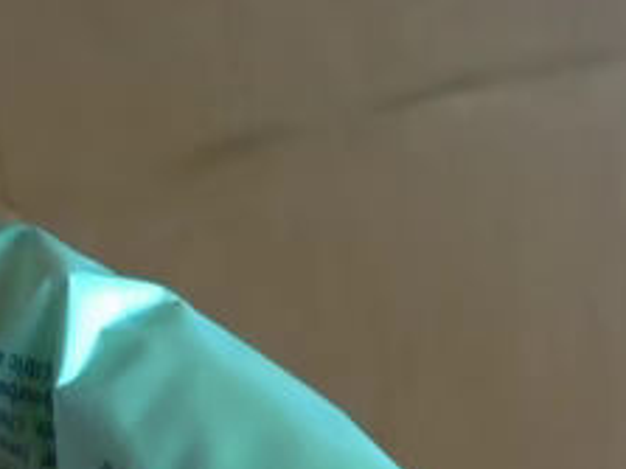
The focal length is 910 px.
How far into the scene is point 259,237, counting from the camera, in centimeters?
Approx. 26.2cm
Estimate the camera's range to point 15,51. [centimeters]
Approx. 23.4cm
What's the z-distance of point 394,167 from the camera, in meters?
Approx. 0.255m
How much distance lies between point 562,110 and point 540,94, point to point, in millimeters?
Approx. 8mm
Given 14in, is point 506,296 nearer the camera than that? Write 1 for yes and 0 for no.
1
